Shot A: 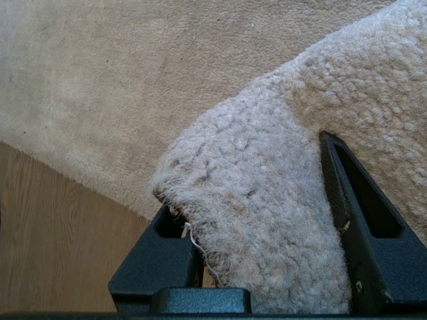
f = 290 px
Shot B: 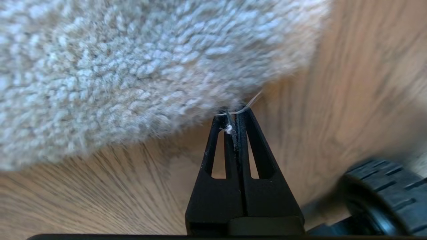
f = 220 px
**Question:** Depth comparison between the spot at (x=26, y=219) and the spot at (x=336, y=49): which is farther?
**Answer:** spot at (x=26, y=219)

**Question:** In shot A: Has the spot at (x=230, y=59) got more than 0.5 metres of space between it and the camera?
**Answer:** No.

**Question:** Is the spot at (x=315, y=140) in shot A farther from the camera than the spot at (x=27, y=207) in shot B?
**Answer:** No.

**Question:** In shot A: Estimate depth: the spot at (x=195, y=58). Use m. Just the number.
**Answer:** 0.363

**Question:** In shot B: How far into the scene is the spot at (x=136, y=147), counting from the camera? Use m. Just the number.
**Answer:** 0.144

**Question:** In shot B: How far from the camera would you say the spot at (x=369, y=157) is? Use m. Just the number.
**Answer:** 0.278

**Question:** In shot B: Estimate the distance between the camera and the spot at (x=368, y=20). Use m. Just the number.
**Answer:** 0.132

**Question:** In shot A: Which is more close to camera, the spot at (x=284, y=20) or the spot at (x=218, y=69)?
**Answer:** spot at (x=284, y=20)

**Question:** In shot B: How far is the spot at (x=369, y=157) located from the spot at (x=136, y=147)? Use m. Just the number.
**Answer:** 0.288

